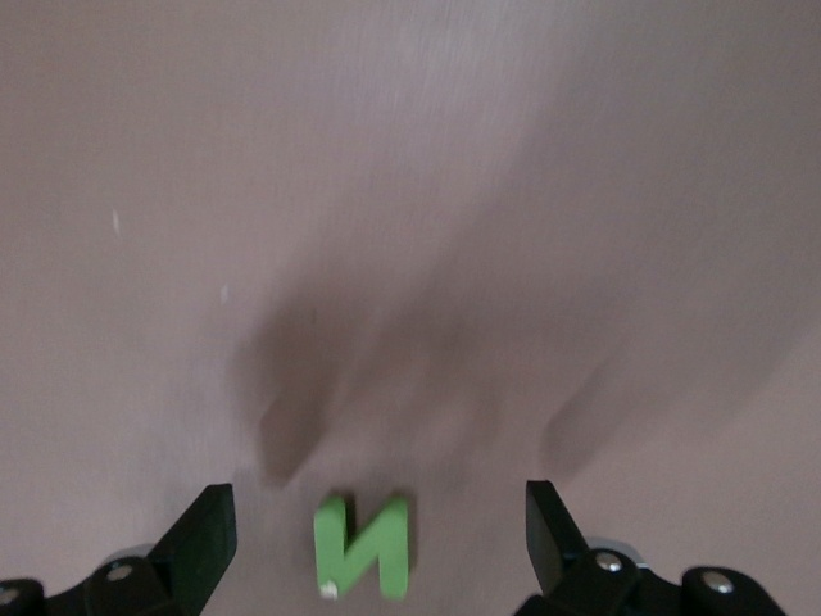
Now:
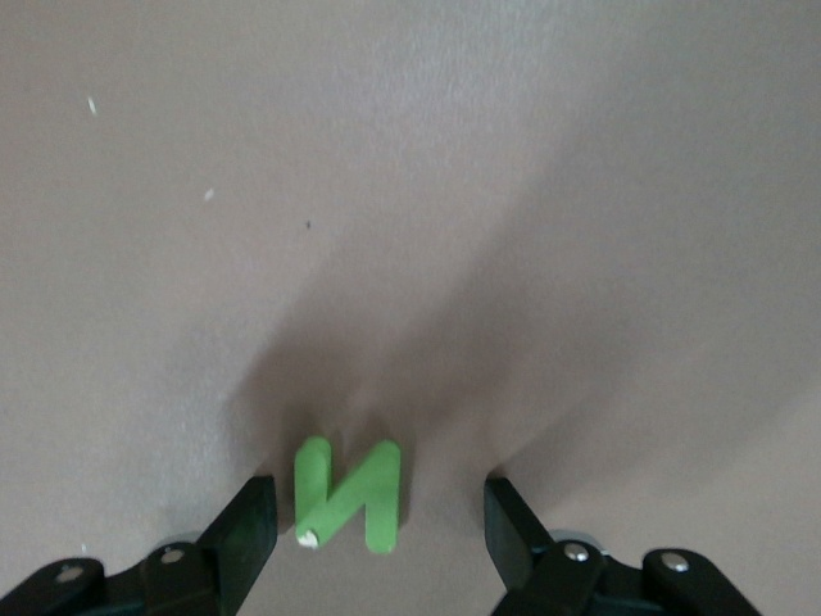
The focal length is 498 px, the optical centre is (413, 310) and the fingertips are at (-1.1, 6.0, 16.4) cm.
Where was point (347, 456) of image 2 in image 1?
[360, 513]
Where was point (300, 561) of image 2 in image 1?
[324, 608]
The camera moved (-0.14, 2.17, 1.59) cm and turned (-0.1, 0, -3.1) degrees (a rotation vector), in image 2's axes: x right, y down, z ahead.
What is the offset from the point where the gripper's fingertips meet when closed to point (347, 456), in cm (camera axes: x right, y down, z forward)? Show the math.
Match in image 1: (360, 513)
Lens distortion: small
Without the rotation = (360, 513) rotated by (0.1, 0, 3.1) degrees = (349, 509)
Disparity in y = 509 - 456 = 53 px
Pixels from centre = 509 - 310 = 199 px
Depth = (focal length * move down - pixels from centre * move ahead) / disparity = (498 * 2.17 - 199 * 1.59) / 53 = (1080.66 - 316.41) / 53 = 764.25 / 53 = 14.4 cm
Right of the camera = (x - centre x) * depth / focal length = (347 - 413) * 14.4 / 498 = -1.9 cm
Down from the camera = (y - centre y) * depth / focal length = (456 - 310) * 14.4 / 498 = 4.2 cm
From the fingertips = (right, down, depth) - fingertips = (-1.9, 4.2, 14.4) - (-1.1, 6.0, 16.4) = (-0.8, -1.8, -2.0) cm
Would closing now pinch that exact spot? no
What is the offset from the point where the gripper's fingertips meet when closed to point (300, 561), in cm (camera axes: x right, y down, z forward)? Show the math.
Match in image 1: (324, 608)
Lens distortion: small
Without the rotation = (324, 608) rotated by (0.1, 0, 3.1) degrees = (308, 602)
Disparity in y = 602 - 561 = 41 px
Pixels from centre = 602 - 310 = 292 px
Depth = (focal length * move down - pixels from centre * move ahead) / disparity = (498 * 2.17 - 292 * 1.59) / 41 = (1080.66 - 464.28) / 41 = 616.38 / 41 = 15.0 cm
Right of the camera = (x - centre x) * depth / focal length = (300 - 413) * 15.0 / 498 = -3.4 cm
Down from the camera = (y - centre y) * depth / focal length = (561 - 310) * 15.0 / 498 = 7.6 cm
From the fingertips = (right, down, depth) - fingertips = (-3.4, 7.6, 15.0) - (-1.1, 6.0, 16.4) = (-2.3, 1.6, -1.4) cm
Would closing now pinch that exact spot? maybe
